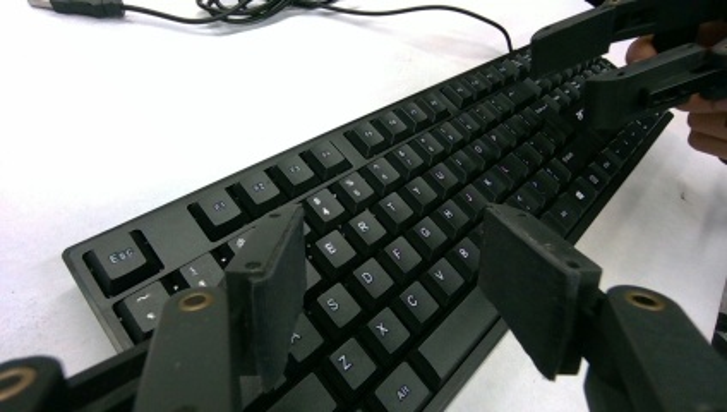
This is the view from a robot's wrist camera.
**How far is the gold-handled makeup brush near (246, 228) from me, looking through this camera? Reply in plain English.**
I can't tell, because I don't see any gold-handled makeup brush.

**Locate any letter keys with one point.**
(420, 189)

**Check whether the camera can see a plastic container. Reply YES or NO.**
NO

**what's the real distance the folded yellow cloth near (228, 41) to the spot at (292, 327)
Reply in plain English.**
There isn't a folded yellow cloth in this view.

